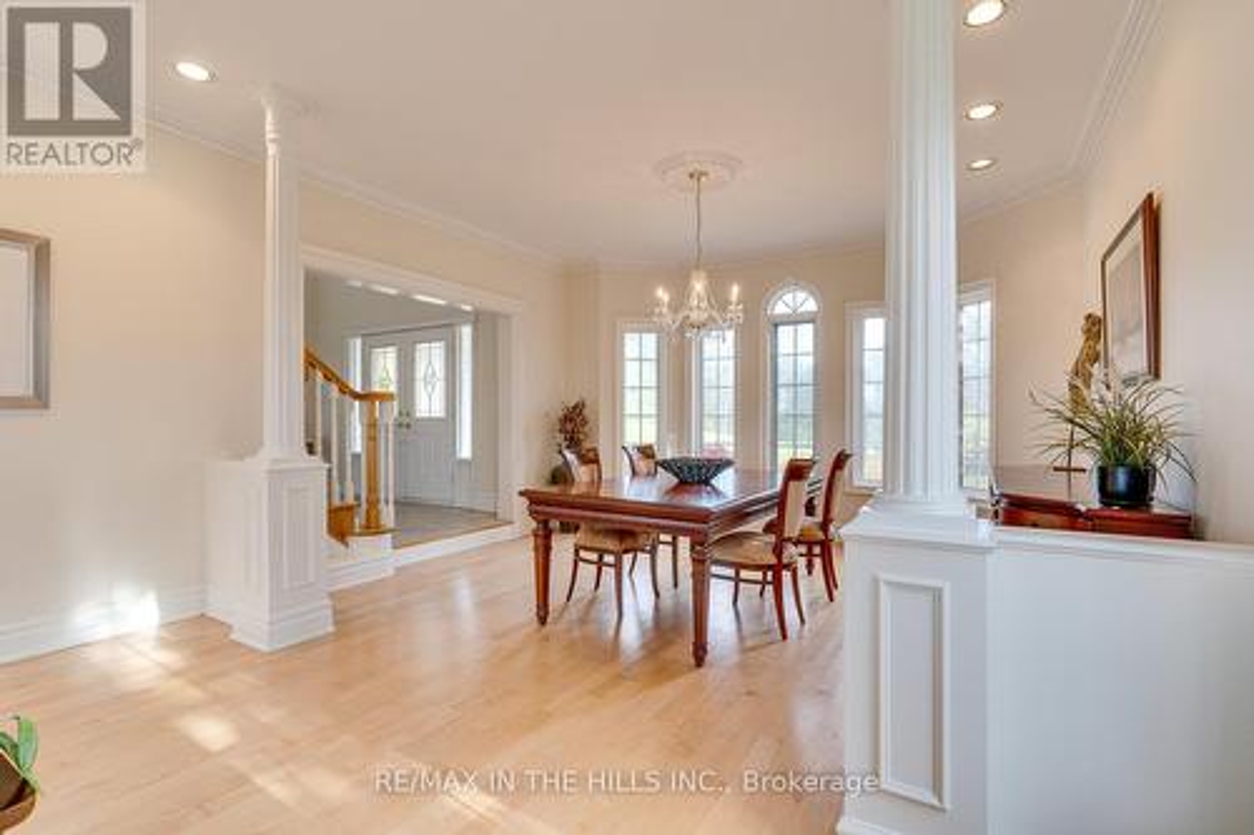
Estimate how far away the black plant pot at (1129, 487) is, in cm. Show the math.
Endpoints: (1096, 487), (1153, 487)
Actual size ≈ 18.2 cm
Size in the image = 1153 - 1096 = 57 px
Focal length ≈ 610 px
Depth = focal length * actual size / size in the image = 610 * 18.2 / 57 = 194.8 cm
